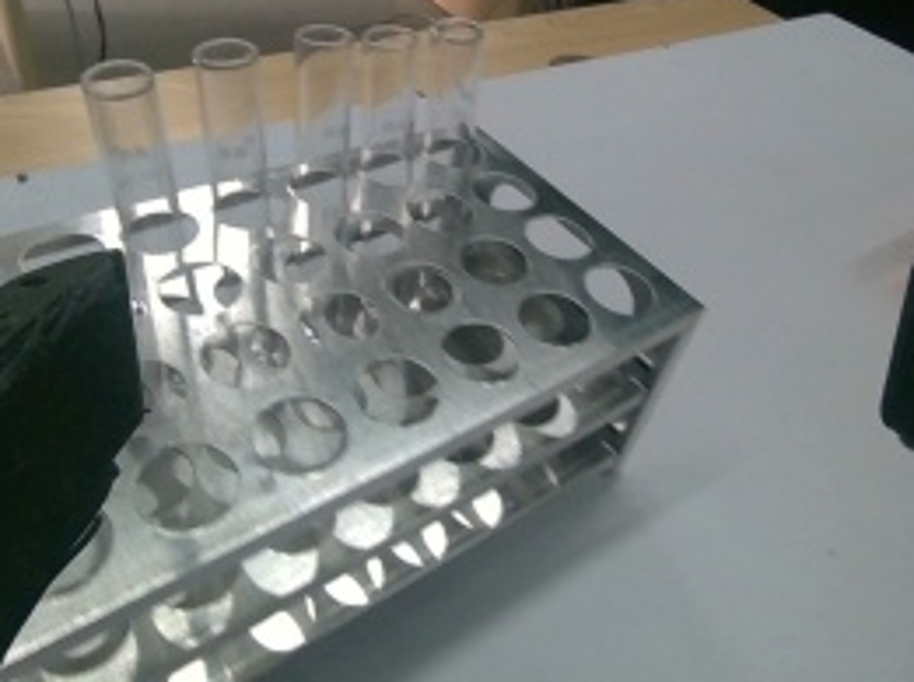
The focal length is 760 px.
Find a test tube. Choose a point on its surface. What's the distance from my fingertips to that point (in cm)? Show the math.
Where the fingertips would meet: at (497, 275), depth ~ 11.2 cm
Test tube: at (225, 57), depth ~ 17.7 cm
Ahead = object depth - fingertip depth = 17.7 - 11.2 = 6.5 cm
Right of the fingertips ~ -5.8 cm
Down from the fingertips ~ -5.0 cm
Total distance = sqrt(ahead**2 + right**2 + down**2) = sqrt(6.5**2 + (-5.8)**2 + (-5.0)**2) = 10.0 cm
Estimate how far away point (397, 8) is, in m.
2.167
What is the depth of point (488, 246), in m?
0.204
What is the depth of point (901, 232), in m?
0.379
